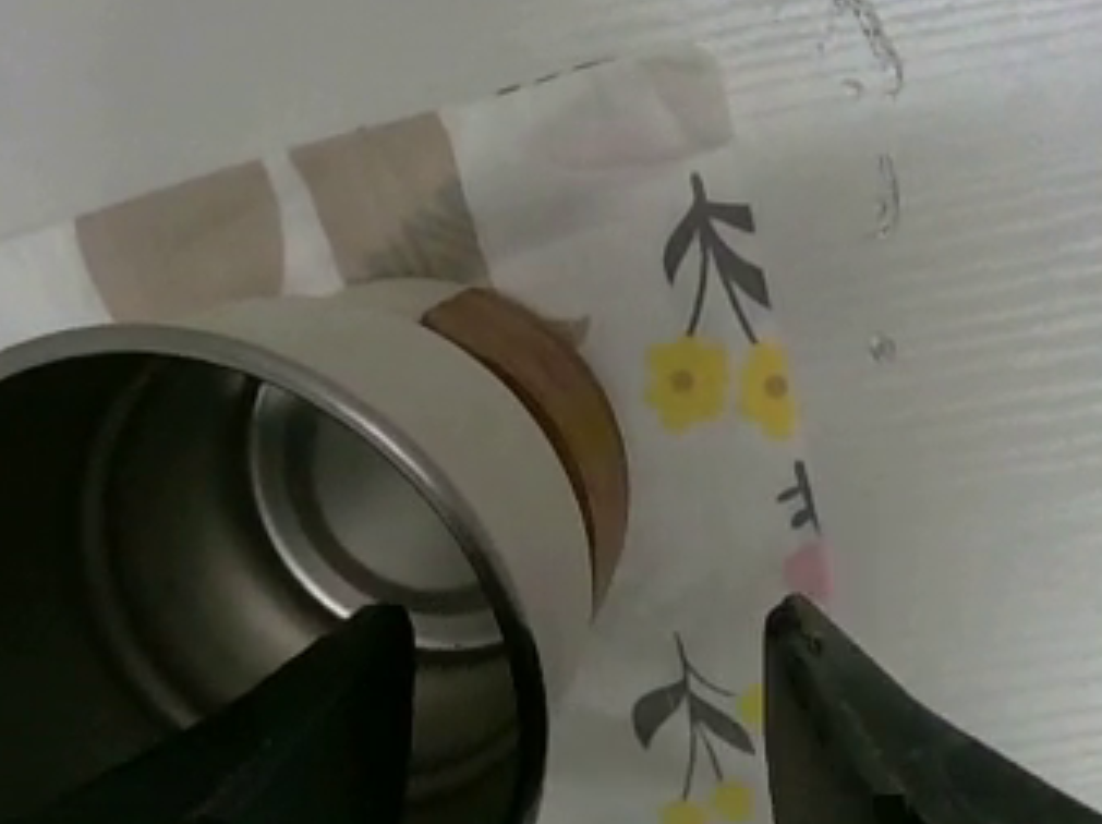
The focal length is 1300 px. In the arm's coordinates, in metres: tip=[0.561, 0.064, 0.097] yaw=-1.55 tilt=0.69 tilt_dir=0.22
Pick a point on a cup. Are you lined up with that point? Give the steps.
Cup: pixel (125, 515)
Spot straight below the gripper: (585, 624)
Gap right in the image ≈ -0.064 m
Gap up in the image ≈ 0.008 m
Image right, in the arm's axes = (cos(yaw), sin(yaw)) = (cos(-1.55), sin(-1.55)) = (0.021, -1.000)
Image up, in the arm's axes = (-sin(yaw), cos(yaw)) = (1.000, 0.021)
Move = gap right * image right + gap up * image up = -0.064 * (0.021, -1.000) + 0.008 * (1.000, 0.021) = (0.007, 0.064) m
Target = tip + move = (0.561, 0.064) + (0.007, 0.064) = (0.568, 0.128) m
Length of the move = sqrt(0.007^2 + 0.064^2) = 0.064 m
Lined up (within 0.02 m)? 0.064 >= 0.02, so no
